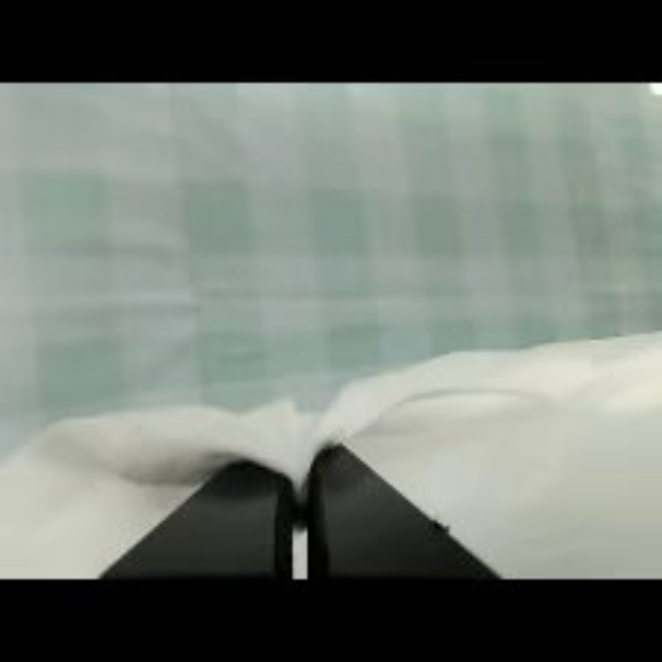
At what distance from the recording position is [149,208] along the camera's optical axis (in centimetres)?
35.4

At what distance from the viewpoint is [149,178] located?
1.169ft

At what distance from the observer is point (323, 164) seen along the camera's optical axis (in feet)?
1.35

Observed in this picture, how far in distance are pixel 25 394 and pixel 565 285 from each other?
373 mm

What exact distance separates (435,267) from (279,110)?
136 mm

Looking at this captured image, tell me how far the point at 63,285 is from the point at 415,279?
21.0 cm

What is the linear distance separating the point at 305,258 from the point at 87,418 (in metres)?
0.15

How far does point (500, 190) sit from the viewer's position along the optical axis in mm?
486

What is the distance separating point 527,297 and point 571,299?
4.6cm

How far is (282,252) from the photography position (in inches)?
15.40

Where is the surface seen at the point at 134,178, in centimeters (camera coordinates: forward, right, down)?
(35.2, -8.6, -8.1)

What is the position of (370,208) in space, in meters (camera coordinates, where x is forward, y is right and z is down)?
(0.426, 0.037, -0.080)

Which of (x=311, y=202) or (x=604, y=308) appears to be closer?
(x=311, y=202)

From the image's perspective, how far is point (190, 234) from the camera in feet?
1.19

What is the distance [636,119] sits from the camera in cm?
57.8

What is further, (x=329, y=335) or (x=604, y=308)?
(x=604, y=308)

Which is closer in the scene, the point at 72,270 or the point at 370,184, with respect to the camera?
the point at 72,270

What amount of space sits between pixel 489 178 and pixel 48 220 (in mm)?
292

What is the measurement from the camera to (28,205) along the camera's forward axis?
0.32 m

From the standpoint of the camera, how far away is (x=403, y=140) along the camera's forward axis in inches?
17.53

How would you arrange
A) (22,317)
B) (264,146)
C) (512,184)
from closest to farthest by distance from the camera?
(22,317)
(264,146)
(512,184)

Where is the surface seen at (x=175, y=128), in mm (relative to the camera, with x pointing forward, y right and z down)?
(367, -68, -111)

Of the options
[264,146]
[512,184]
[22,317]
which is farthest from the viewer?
[512,184]
